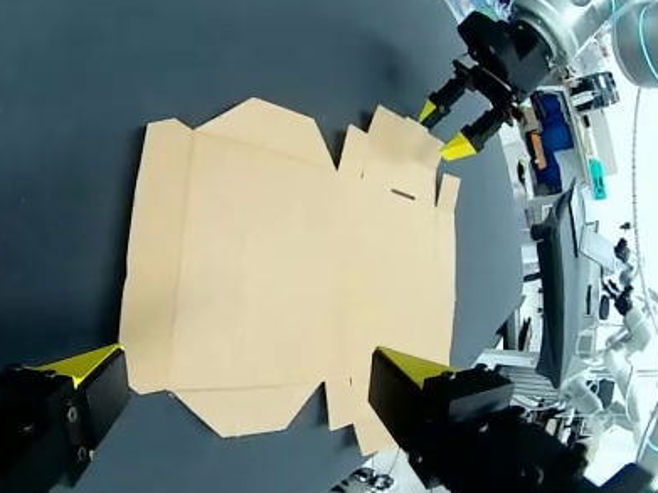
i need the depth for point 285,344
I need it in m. Estimated at 0.274 meters.
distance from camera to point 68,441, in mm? Approximately 55 millimeters.
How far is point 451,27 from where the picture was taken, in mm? 619 millimeters.
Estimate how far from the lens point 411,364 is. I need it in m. Its depth is about 0.099 meters.
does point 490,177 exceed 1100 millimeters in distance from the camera no
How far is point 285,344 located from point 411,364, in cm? Somewhere around 18.9 centimeters.
